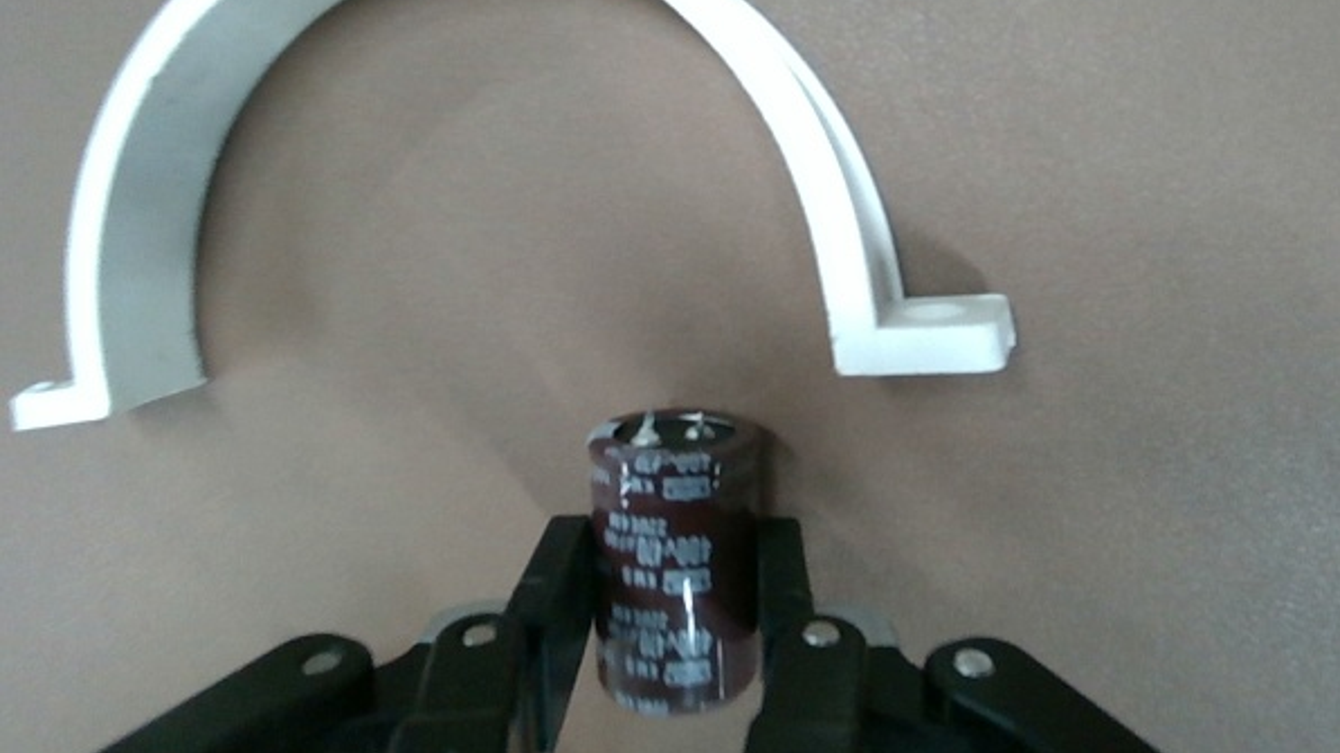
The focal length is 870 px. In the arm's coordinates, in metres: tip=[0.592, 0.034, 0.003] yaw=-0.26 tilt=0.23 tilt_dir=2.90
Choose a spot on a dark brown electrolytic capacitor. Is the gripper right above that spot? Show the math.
Dark brown electrolytic capacitor: at (673, 556)
Going straight down, the gripper lands at: (672, 597)
Gap right in the picture ≈ 0.005 m
Gap up in the picture ≈ 0.015 m
Picture right, in the arm's axes = (cos(yaw), sin(yaw)) = (cos(-0.26), sin(-0.26)) = (0.966, -0.257)
Picture up, in the arm's axes = (-sin(yaw), cos(yaw)) = (0.257, 0.966)
Move = gap right × picture right + gap up × picture up = 0.005 × (0.966, -0.257) + 0.015 × (0.257, 0.966) = (0.009, 0.013) m
New position = tip + move = (0.592, 0.034) + (0.009, 0.013) = (0.601, 0.047) m
Distance to move = √(0.009² + 0.013²) = 0.016 m
Lined up (within 0.02 m)? 0.016 < 0.02, so yes
